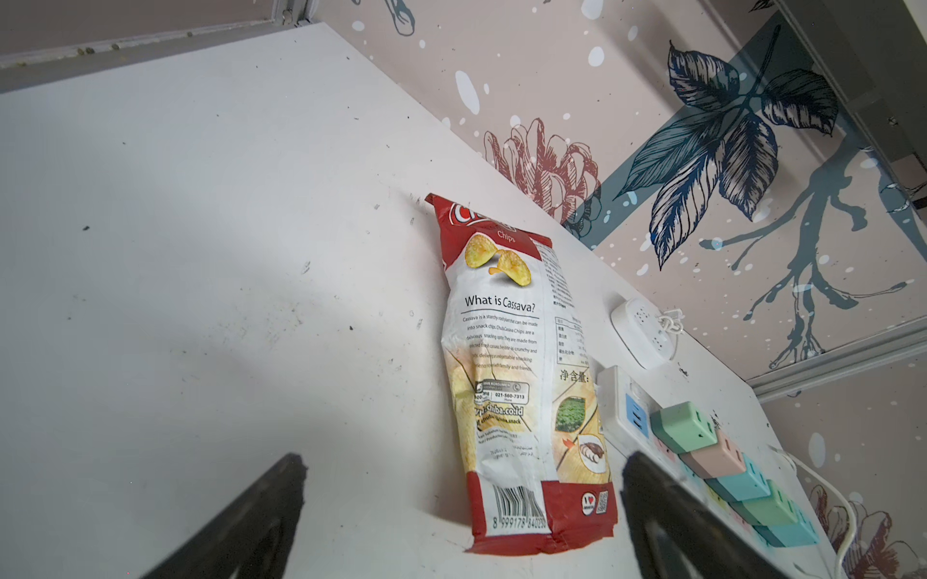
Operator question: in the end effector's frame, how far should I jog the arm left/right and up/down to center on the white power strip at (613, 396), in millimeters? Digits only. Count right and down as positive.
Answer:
+170, +176
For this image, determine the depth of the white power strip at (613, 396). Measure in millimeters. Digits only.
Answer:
356
